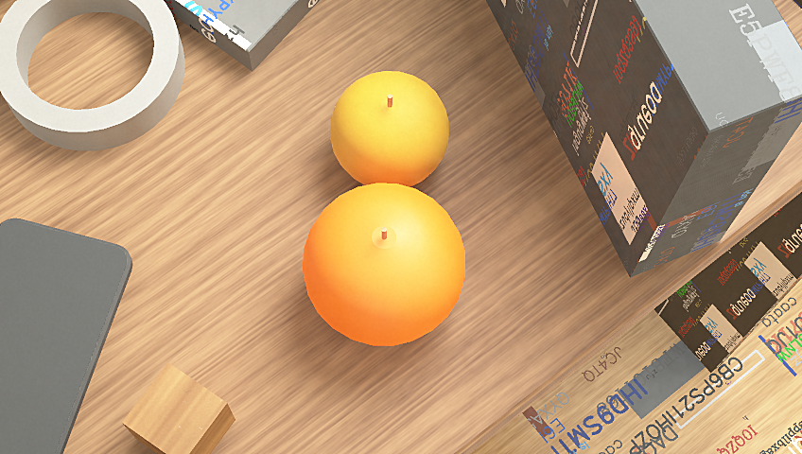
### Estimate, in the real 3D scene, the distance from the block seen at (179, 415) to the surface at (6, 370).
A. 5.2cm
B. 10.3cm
B

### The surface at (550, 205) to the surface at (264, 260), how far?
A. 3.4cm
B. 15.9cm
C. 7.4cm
B

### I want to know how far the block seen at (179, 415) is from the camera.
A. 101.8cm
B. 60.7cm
B

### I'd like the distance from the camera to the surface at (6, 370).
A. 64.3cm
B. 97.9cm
A

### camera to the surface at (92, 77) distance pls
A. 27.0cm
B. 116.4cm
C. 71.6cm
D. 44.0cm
C

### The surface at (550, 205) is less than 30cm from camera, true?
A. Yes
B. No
B

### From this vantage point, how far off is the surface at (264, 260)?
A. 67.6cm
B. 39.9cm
A

